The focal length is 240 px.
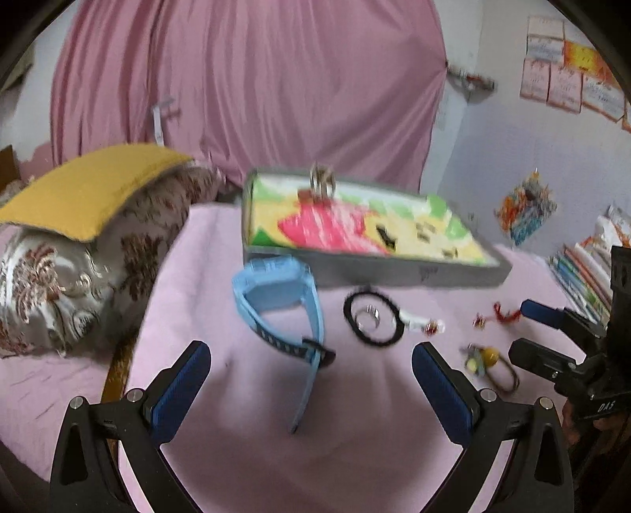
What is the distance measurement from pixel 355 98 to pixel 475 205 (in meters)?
0.89

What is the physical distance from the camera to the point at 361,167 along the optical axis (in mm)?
1275

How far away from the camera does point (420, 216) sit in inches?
16.18

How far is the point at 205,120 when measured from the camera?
99.4cm

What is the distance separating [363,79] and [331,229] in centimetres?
117.8

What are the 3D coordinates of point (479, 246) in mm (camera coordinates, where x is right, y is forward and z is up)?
(270, 322, 46)

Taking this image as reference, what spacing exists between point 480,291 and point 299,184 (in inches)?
12.53

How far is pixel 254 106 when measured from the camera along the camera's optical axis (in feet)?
3.27

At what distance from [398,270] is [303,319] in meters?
0.09

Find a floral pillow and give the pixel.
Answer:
(79, 268)

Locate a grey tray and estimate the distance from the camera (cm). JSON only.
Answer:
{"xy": [465, 272], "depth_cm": 22.7}

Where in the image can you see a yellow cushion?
[91,189]

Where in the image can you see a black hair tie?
(373, 317)

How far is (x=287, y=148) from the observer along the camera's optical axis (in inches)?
46.31

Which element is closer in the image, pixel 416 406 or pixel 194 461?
pixel 194 461

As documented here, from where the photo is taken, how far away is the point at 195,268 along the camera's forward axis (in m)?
0.19

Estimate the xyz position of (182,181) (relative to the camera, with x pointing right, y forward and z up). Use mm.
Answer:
(-419, 662, 303)

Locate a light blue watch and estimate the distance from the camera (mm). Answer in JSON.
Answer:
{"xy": [278, 299], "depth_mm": 169}

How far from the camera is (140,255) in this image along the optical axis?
0.41 m

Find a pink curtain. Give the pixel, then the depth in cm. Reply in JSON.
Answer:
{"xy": [252, 87], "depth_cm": 92.4}

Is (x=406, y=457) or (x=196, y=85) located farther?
(x=196, y=85)

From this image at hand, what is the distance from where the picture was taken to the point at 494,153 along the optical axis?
92.6 centimetres

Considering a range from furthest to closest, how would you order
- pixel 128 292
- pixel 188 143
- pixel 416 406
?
pixel 188 143
pixel 128 292
pixel 416 406
